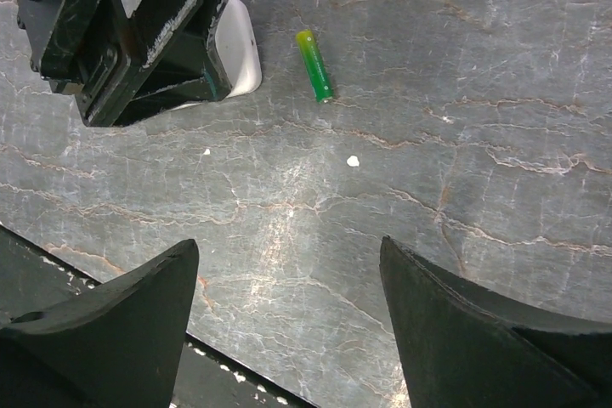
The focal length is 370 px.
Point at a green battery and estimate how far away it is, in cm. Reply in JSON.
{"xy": [304, 37], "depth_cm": 21.3}
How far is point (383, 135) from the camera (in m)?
0.210
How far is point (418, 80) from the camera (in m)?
0.203
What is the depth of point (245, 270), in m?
0.241
